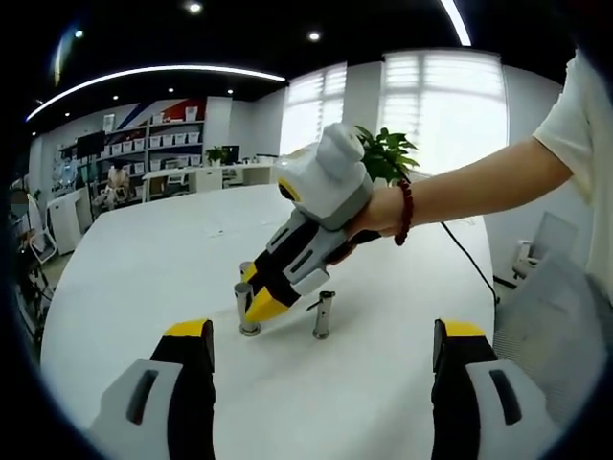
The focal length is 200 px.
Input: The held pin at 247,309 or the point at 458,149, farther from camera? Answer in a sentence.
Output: The point at 458,149 is further.
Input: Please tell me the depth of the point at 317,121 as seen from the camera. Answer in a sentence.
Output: It's roughly 10.8 ft from the lens.
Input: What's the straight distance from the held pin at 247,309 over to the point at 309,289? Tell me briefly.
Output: About 0.2 ft apart.
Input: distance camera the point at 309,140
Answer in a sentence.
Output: It's 11.6 ft away.
